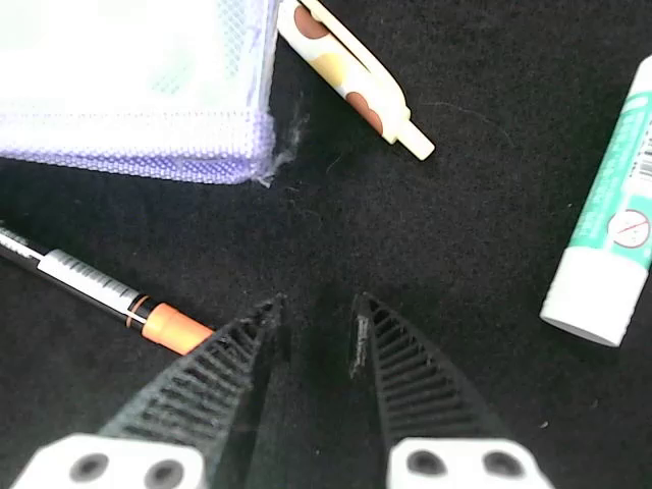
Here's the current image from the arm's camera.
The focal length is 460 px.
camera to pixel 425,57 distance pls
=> around 14.7 cm
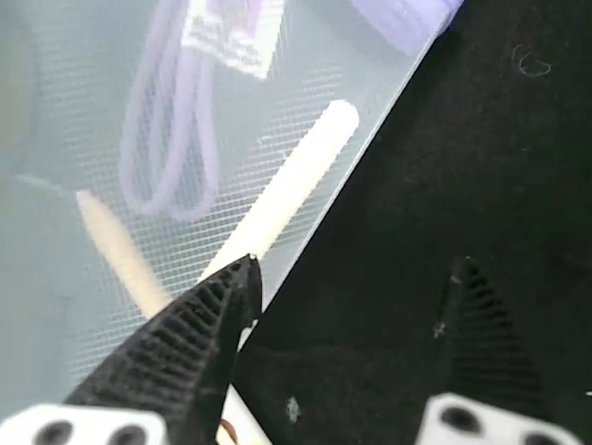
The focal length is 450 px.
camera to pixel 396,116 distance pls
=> around 14.6 cm
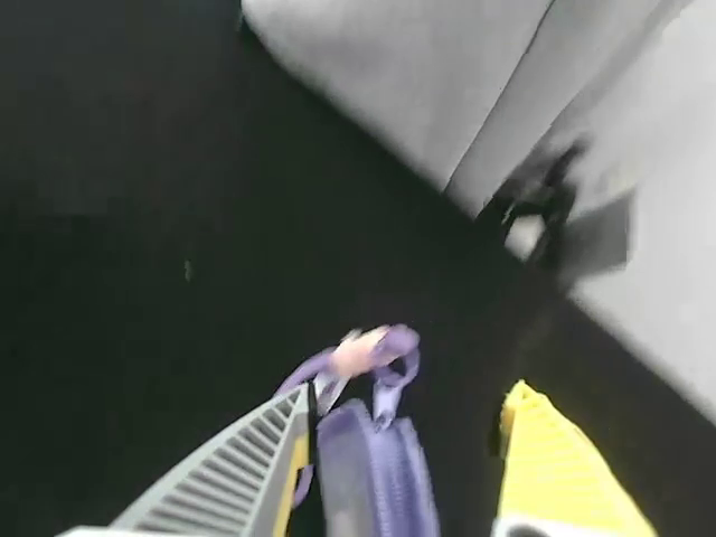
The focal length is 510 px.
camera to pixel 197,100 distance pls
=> around 29.8 cm
